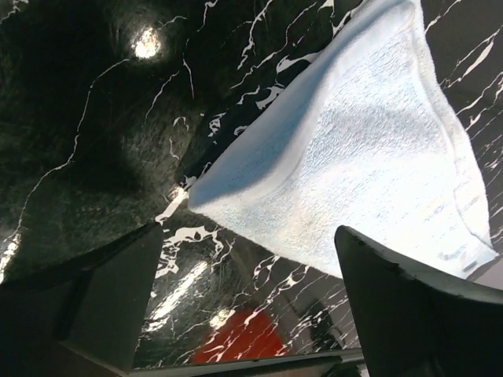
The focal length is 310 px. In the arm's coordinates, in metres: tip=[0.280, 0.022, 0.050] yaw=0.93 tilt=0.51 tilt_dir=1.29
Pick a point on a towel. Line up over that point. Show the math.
Towel: pixel (362, 147)
Where the gripper would land: (224, 195)
Gap right in the picture ≈ 0.099 m
Gap up in the picture ≈ 0.005 m
Picture right, in the arm's axes = (cos(yaw), sin(yaw)) = (cos(0.93), sin(0.93)) = (0.598, 0.802)
Picture up, in the arm's axes = (-sin(yaw), cos(yaw)) = (-0.802, 0.598)
Move = gap right × picture right + gap up × picture up = 0.099 × (0.598, 0.802) + 0.005 × (-0.802, 0.598) = (0.055, 0.082) m
New position = tip + move = (0.280, 0.022) + (0.055, 0.082) = (0.335, 0.104) m
Distance to move = √(0.055² + 0.082²) = 0.099 m
Already lined up (within 0.02 m)? 0.099 ≥ 0.02, so no
